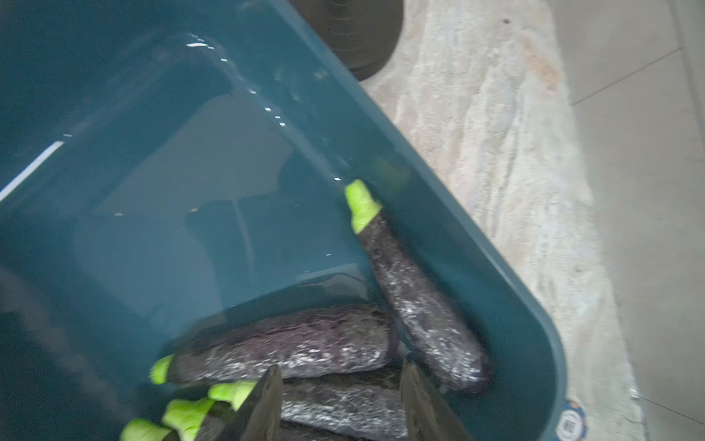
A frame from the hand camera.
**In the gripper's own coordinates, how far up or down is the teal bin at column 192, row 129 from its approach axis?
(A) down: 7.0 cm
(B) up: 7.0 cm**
(B) up: 7.0 cm

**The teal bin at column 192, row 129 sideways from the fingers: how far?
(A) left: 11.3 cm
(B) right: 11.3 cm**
(A) left: 11.3 cm

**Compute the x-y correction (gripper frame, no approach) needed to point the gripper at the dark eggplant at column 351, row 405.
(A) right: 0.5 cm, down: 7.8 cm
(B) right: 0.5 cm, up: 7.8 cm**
(A) right: 0.5 cm, down: 7.8 cm

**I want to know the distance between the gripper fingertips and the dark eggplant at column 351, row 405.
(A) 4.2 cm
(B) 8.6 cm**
(B) 8.6 cm

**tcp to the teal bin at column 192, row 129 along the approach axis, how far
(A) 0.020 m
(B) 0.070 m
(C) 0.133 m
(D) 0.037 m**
(C) 0.133 m

